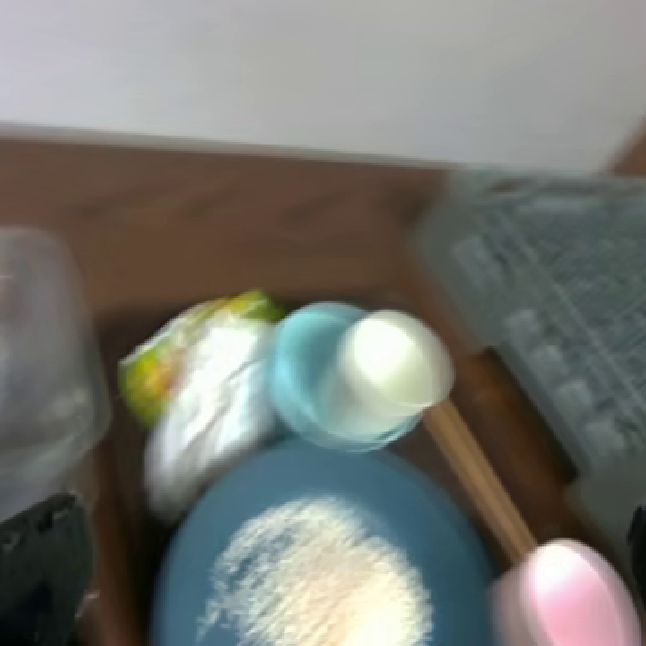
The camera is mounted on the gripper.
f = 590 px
Prompt: In the direction the gripper is pointing, how far off is the white cup?
Response: 11 in

Prompt: In which lateral direction, left or right, does the white cup sit relative to the gripper?
Response: right

